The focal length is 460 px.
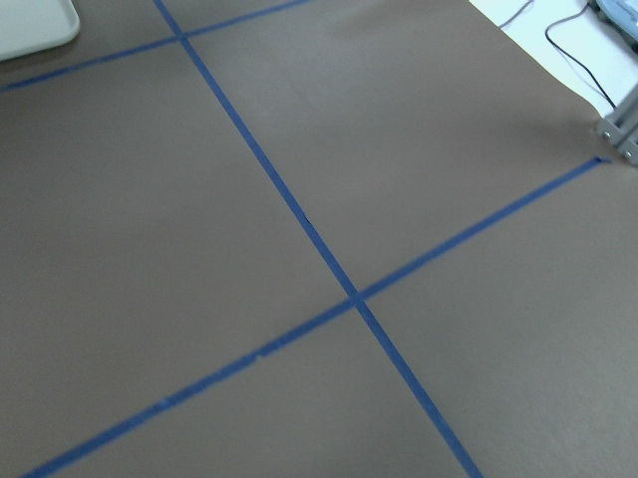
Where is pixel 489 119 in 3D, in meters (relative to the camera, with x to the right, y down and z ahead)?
(0.204, -0.143, 0.555)

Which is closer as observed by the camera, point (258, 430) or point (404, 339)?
point (258, 430)

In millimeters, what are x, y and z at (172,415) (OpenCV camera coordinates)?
(-116, 141, 364)

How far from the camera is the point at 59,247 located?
42.6 centimetres

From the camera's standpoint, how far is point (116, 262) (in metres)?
0.424

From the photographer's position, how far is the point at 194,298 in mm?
413

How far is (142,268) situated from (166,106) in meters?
0.203

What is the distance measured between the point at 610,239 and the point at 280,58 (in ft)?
1.414

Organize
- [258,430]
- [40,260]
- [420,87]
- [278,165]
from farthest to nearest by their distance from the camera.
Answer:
1. [420,87]
2. [278,165]
3. [40,260]
4. [258,430]

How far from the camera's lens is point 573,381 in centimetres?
40.5

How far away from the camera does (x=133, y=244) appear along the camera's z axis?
0.434m

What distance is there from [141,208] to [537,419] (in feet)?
1.339

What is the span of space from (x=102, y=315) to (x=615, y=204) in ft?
1.756

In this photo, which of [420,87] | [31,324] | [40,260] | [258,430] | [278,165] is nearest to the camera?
[258,430]

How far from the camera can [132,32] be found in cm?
57.7

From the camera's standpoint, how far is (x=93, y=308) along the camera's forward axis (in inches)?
15.78

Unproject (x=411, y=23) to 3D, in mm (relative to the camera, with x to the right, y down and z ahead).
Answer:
(125, -294, 633)

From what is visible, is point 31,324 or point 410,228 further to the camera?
point 410,228

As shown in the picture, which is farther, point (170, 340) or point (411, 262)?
point (411, 262)

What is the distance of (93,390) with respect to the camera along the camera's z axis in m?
0.368

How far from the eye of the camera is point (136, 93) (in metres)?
0.528

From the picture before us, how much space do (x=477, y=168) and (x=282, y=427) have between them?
1.120ft

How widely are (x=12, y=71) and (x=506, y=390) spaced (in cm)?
62.2
